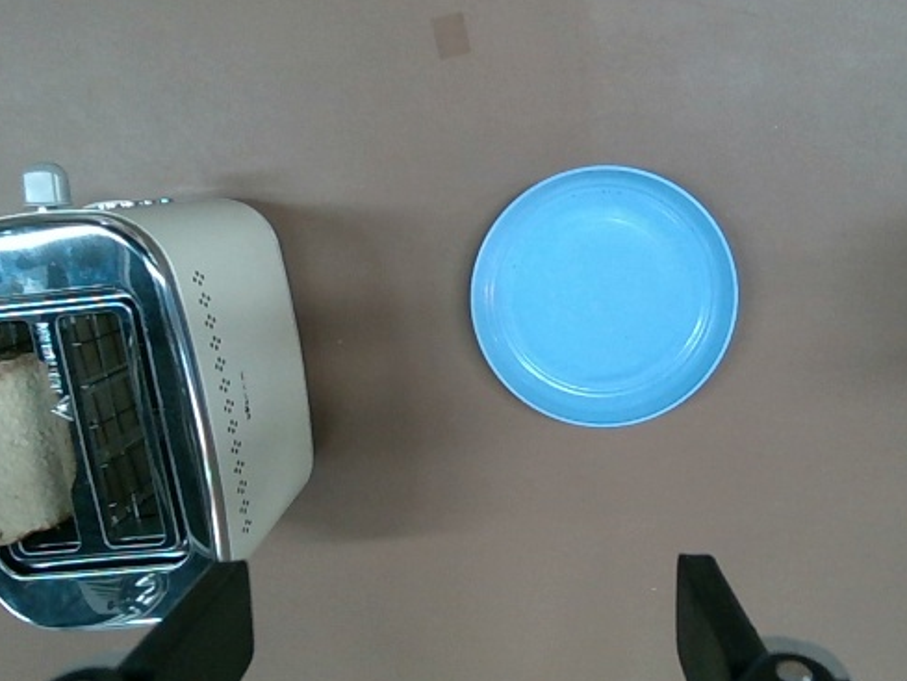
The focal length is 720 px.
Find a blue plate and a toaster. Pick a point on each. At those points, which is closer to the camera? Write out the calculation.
Blue plate: at (605, 282), depth ≈ 54.7 cm
Toaster: at (151, 305), depth ≈ 38.8 cm
Depths: 38.8 < 54.7
Closer: toaster
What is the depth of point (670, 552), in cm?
59.4
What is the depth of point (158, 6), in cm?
53.3
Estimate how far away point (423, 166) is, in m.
0.55
